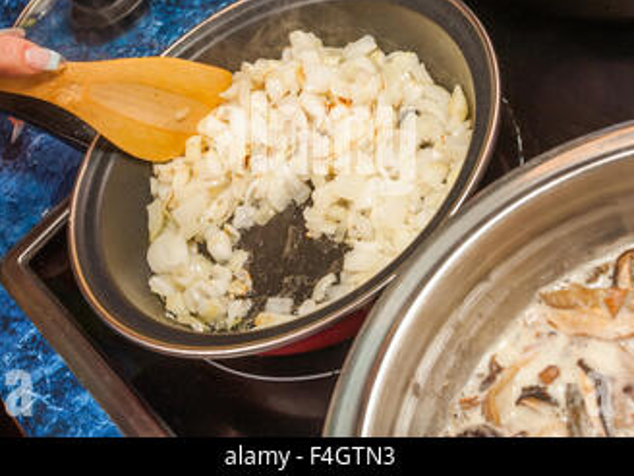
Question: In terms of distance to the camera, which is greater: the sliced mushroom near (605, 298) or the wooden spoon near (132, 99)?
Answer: the wooden spoon

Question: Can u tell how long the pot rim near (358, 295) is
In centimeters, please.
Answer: 21.3 centimeters

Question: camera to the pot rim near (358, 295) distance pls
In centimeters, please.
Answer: 46.2 centimeters

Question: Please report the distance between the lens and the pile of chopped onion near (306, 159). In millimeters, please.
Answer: 571 millimeters

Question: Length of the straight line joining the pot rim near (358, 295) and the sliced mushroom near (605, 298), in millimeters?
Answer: 107 millimeters

